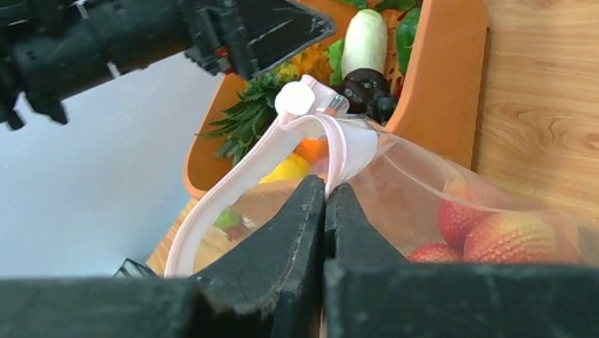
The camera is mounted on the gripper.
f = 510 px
Q: Which of the spot at x=173, y=201 and the spot at x=175, y=40 is at the greater distance from the camera?
A: the spot at x=173, y=201
Q: Give the depth of the spot at x=291, y=261 relative to the camera. Report lengths in m.
A: 0.088 metres
Q: Let me know the depth of the spot at x=60, y=46. Report lengths in m.
A: 0.332 metres
Q: how far is the spot at x=60, y=46 from the spot at x=173, y=201 in real life
Report lengths in m.
A: 0.571 metres
Q: Along the viewing direction, how far away is the spot at x=419, y=120? Report lengths in m.
A: 0.387 metres
Q: quick check: the spot at x=446, y=103 or the spot at x=334, y=238 closer to cam?
A: the spot at x=334, y=238
Q: How far is the spot at x=446, y=103 to the spot at x=334, y=238? Report lengths in m.
A: 0.364 metres
Q: Quick check: how far is the spot at x=175, y=40 from the spot at x=419, y=120? Report lengths in m.
A: 0.190 metres
